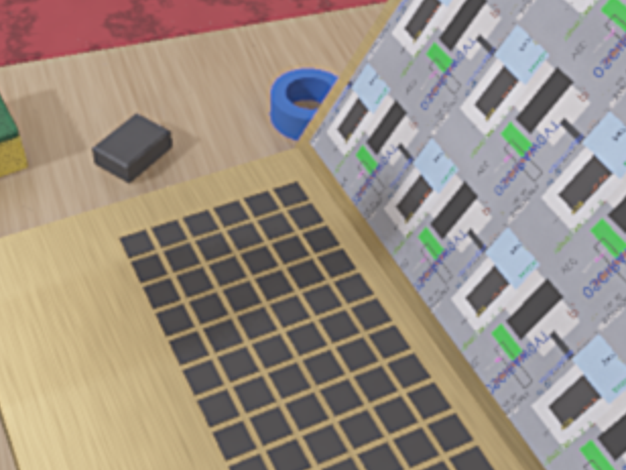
The front-to-back separation from the point at (70, 375) back to the block near (133, 147) is 10.4 centimetres.
The camera sees the laptop near (456, 359) at a depth of 41.6 centimetres.
Between the point at (604, 428) and the point at (330, 173), the one more in the foreground is the point at (604, 428).
Seen from the camera, the point at (192, 405) lies at a depth of 39.1 centimetres.
